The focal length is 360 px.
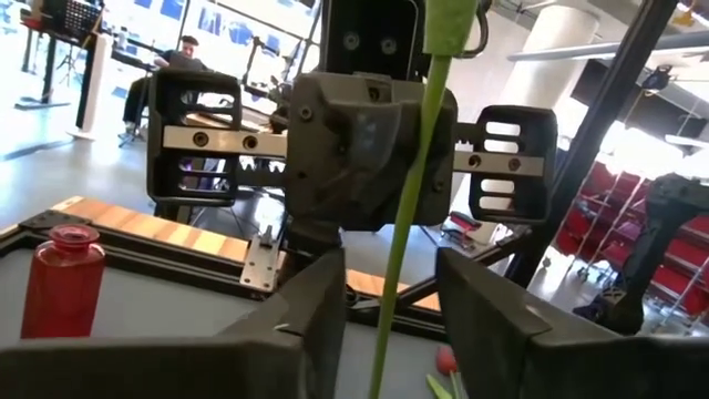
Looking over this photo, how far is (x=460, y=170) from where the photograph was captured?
0.561ft

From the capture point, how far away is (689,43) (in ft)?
9.692

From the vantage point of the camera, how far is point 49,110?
11.422 ft

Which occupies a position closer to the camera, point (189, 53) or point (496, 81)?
point (189, 53)

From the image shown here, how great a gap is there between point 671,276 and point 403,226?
503.4 centimetres

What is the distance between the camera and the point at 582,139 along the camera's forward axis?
1.805ft

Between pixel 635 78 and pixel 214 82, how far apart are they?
61.3 centimetres

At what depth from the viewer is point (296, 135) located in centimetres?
14.5

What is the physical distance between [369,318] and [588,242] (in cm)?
536.3

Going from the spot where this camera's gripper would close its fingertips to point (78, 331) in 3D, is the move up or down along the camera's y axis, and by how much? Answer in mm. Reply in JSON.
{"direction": "down", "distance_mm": 103}

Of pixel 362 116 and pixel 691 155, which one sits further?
pixel 691 155

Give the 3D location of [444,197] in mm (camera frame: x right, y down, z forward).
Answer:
(37, -2, 155)

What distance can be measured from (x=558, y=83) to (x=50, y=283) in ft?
15.537

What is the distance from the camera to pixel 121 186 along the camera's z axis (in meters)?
2.584

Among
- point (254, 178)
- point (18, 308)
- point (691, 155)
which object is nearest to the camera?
point (254, 178)

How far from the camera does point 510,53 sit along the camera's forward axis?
15.158 ft

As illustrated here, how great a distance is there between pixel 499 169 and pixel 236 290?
18.36 inches

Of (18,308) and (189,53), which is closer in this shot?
(18,308)

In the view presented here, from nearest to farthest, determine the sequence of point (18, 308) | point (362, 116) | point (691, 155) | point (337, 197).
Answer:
point (362, 116) < point (337, 197) < point (18, 308) < point (691, 155)

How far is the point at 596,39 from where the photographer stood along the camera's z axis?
4.008 meters

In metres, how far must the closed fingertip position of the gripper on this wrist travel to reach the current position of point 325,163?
0.056

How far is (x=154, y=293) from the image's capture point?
47.9 cm

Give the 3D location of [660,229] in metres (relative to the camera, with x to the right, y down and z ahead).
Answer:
(0.581, 0.052, 0.681)

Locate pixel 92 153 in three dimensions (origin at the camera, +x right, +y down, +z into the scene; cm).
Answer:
(-220.9, -41.2, 295.3)

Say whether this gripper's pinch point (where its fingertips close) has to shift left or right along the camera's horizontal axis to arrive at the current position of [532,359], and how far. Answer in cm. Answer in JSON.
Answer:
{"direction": "right", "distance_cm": 1.8}

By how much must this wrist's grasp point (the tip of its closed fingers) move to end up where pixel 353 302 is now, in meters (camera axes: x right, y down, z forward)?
(-0.017, 0.149, 0.501)

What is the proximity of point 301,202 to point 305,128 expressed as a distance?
0.030 m
